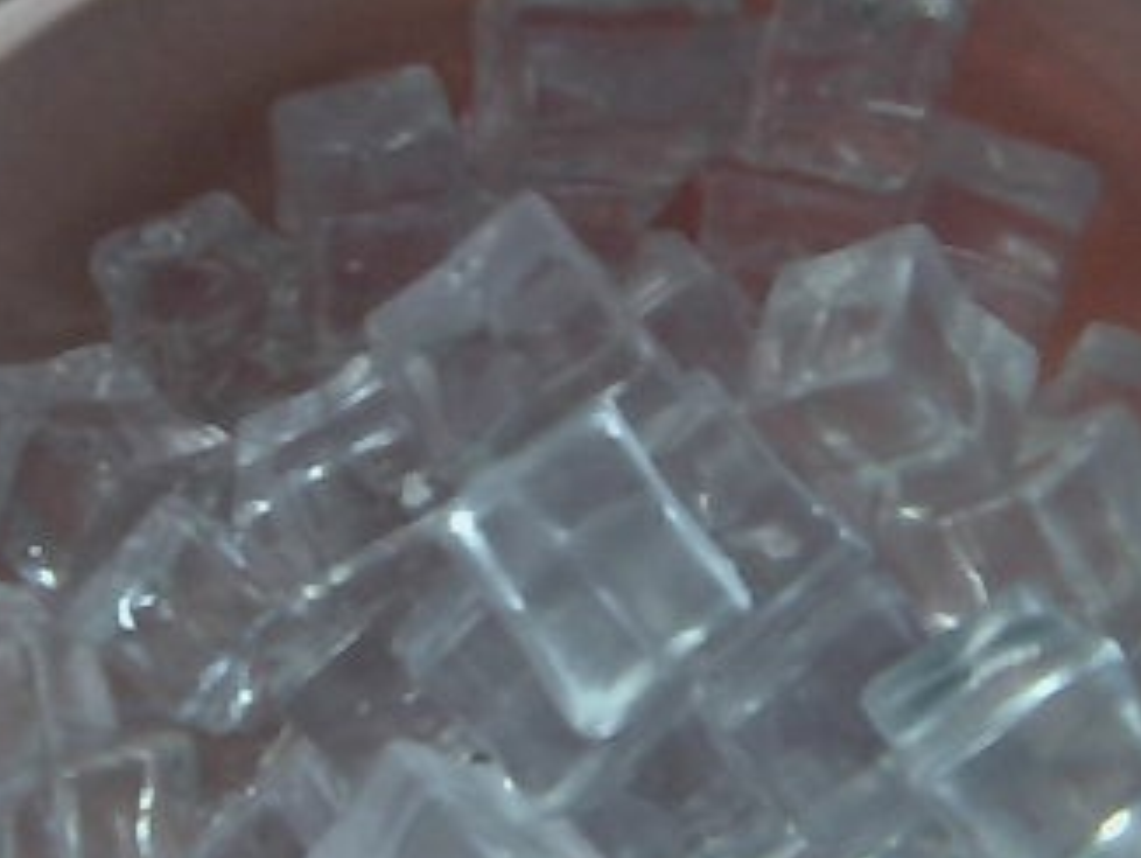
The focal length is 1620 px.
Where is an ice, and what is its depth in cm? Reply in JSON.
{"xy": [1013, 719], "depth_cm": 16.5}
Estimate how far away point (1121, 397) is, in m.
0.191
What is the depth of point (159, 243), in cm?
18.7
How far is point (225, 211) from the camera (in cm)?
18.8
